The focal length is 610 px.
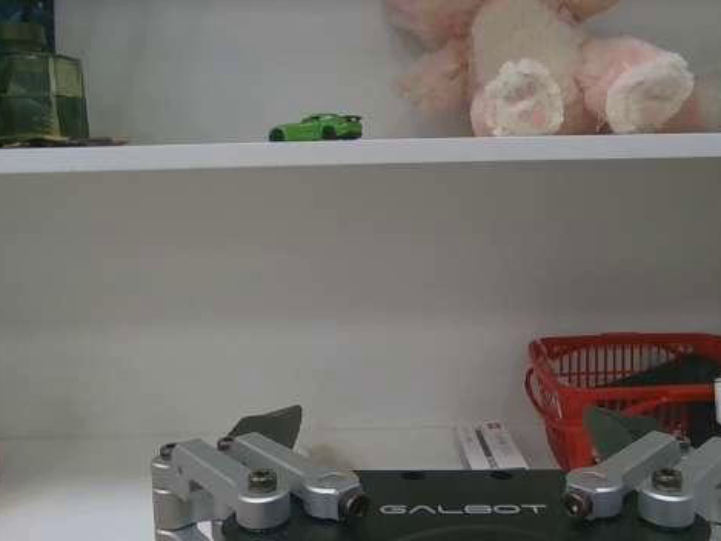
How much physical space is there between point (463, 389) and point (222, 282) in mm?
320

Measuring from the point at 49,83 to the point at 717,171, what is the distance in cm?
71.0

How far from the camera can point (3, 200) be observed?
2.412ft

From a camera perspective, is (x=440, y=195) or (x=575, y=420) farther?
(x=440, y=195)

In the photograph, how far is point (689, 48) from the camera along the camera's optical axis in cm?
65.5

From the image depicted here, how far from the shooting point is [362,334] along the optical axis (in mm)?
736

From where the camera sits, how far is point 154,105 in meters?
0.70

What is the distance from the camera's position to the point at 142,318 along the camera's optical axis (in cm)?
75.0

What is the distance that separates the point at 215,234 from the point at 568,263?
41.8cm

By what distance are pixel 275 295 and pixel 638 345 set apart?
44.2 cm

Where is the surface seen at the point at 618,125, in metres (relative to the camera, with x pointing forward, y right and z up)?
(0.499, 0.220, 0.124)

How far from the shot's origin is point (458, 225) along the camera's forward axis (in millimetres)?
705

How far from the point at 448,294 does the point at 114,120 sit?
1.415 ft

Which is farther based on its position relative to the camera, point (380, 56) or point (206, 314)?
point (206, 314)

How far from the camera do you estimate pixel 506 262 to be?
2.328 feet

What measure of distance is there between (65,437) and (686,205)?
811mm

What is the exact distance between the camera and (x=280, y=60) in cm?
68.7

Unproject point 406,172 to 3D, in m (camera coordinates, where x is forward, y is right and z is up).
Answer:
(0.699, 0.054, 0.113)

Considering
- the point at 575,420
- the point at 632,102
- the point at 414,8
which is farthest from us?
the point at 414,8

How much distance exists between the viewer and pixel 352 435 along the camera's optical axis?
740 mm

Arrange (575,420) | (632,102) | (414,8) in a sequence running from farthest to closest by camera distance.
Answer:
(414,8) > (575,420) > (632,102)

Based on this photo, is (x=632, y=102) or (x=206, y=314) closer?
(x=632, y=102)

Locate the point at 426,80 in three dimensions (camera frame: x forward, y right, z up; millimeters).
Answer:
(595, 66, 187)
